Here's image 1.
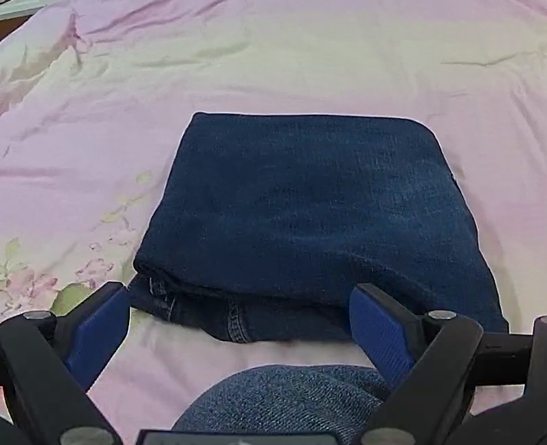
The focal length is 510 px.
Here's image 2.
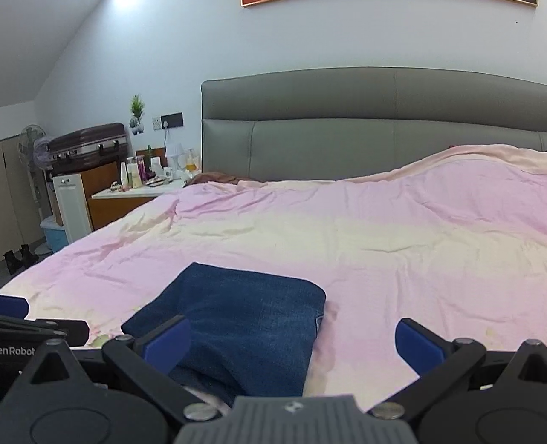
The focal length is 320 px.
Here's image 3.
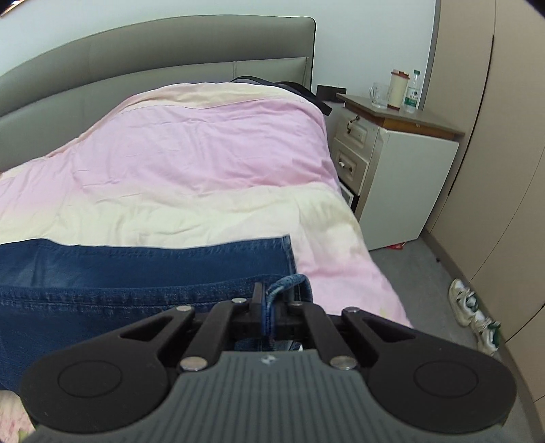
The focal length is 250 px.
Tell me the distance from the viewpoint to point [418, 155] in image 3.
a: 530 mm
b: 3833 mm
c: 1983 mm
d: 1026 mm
d
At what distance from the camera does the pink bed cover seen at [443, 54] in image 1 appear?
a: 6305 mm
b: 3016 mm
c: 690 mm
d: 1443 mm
c
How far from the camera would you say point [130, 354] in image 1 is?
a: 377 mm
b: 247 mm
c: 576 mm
a
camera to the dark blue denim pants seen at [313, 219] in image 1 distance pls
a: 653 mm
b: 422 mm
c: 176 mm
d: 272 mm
b
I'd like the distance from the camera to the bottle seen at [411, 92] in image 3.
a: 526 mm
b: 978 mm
b
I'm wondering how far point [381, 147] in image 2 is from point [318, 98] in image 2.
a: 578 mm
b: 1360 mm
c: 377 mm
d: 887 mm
c
